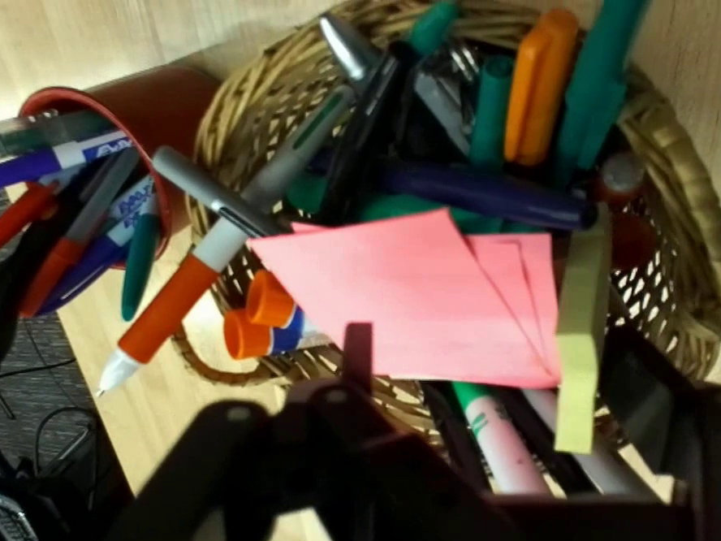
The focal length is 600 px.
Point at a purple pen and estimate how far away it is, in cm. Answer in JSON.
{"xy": [45, 161], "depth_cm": 28.0}
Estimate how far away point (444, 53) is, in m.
0.148
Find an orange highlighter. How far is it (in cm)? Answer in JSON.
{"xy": [547, 45], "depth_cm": 12.6}
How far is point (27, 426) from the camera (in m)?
2.412
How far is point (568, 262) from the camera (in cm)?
15.0
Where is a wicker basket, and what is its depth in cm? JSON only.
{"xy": [255, 116], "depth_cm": 19.7}
